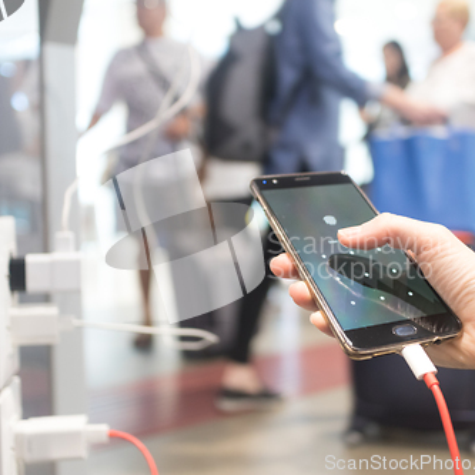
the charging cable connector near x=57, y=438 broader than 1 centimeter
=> yes
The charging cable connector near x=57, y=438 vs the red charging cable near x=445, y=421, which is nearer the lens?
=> the red charging cable
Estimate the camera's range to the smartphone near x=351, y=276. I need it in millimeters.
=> 446 millimeters
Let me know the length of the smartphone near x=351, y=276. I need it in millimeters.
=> 145 millimeters
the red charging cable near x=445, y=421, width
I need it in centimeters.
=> 0.4 centimeters
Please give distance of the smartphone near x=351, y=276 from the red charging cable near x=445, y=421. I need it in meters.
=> 0.110 meters
